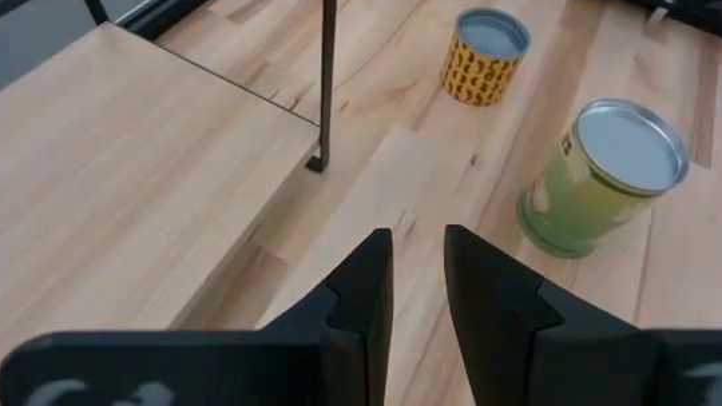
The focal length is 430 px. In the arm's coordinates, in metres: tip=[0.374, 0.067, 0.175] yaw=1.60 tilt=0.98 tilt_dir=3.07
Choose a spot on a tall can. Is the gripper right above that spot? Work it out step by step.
Tall can: at (618, 160)
Where the gripper would land: (351, 381)
Gap right in the image: about 0.141 m
Gap up in the image: about 0.101 m
Image right, in the arm's axes = (cos(yaw), sin(yaw)) = (cos(1.60), sin(1.60)) = (-0.029, 1.000)
Image up, in the arm's axes = (-sin(yaw), cos(yaw)) = (-1.000, -0.029)
Move = gap right * image right + gap up * image up = 0.141 * (-0.029, 1.000) + 0.101 * (-1.000, -0.029) = (-0.105, 0.138) m
Target = tip + move = (0.374, 0.067) + (-0.105, 0.138) = (0.269, 0.205) m
Length of the move = sqrt((-0.105)^2 + 0.138^2) = 0.173 m
Lined up (within 0.02 m)? 0.173 >= 0.02, so no
